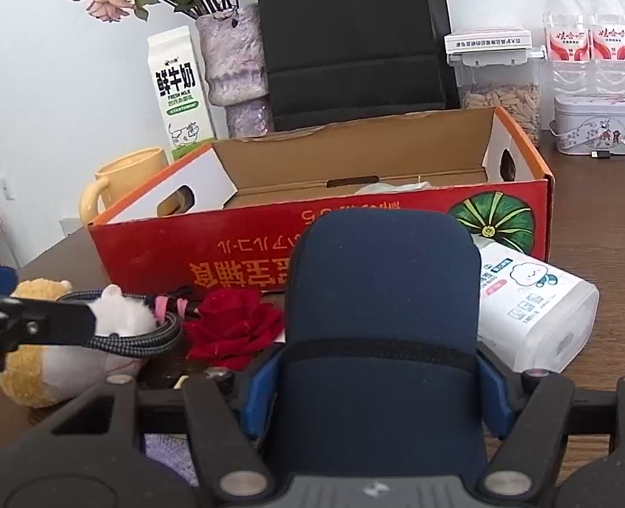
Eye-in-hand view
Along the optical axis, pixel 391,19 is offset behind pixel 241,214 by 0.22m.
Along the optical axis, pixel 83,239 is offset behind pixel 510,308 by 0.36m.
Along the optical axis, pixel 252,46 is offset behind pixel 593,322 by 0.42m.
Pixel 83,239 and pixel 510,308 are 0.53m apart.
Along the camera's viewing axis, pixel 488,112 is 0.41m out.
